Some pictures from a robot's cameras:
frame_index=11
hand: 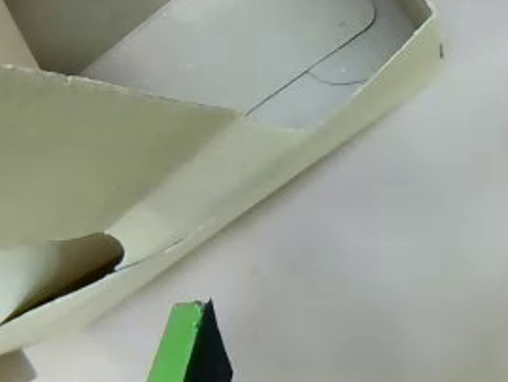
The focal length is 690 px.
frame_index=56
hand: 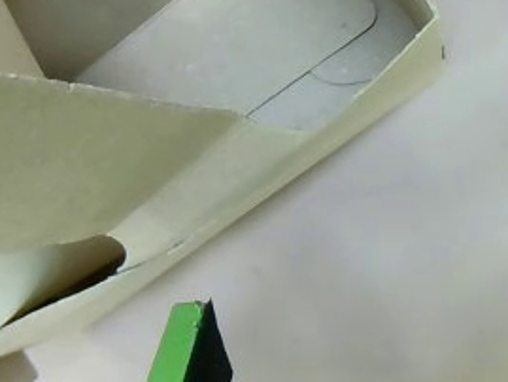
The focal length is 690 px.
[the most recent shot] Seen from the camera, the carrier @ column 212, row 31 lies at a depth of 25.8 centimeters.
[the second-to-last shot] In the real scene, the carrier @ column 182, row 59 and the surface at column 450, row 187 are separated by 11.3 centimeters, point to point.
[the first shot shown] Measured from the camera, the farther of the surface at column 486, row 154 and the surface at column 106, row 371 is the surface at column 106, row 371.
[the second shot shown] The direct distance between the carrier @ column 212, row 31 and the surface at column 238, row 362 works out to 12.6 centimeters.
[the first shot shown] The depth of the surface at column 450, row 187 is 23.1 centimeters.
